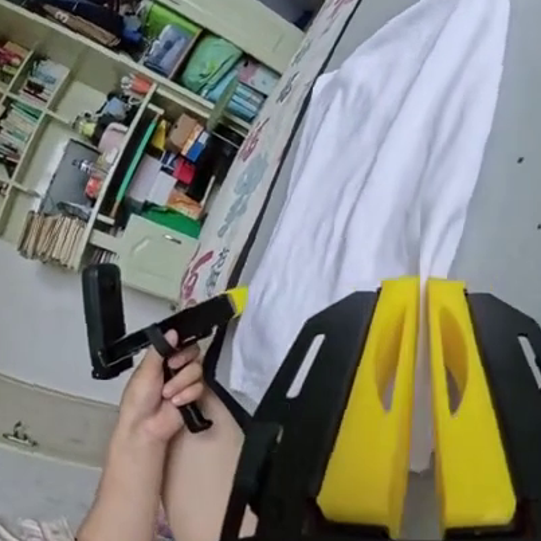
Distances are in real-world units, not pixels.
the point at column 532, row 415 / the point at column 274, row 415 distance: 5.5 centimeters
spatial distance the point at column 173, row 275 to the point at column 285, row 461: 282.2 centimeters
deeper of the point at column 469, row 61 and the point at column 285, row 461: the point at column 469, row 61
